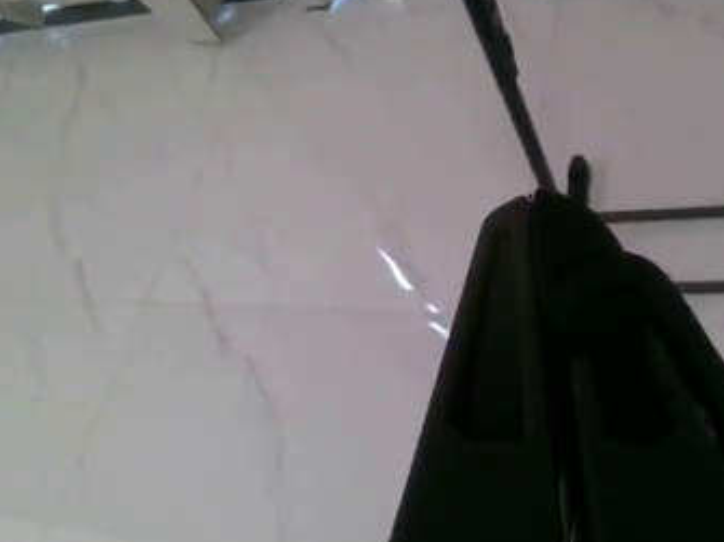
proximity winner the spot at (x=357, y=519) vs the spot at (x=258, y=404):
the spot at (x=357, y=519)
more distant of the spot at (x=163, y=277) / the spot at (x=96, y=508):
the spot at (x=163, y=277)
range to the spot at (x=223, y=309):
1.48 m
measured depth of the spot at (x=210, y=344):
1.45 m
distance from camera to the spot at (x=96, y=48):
2.12 m
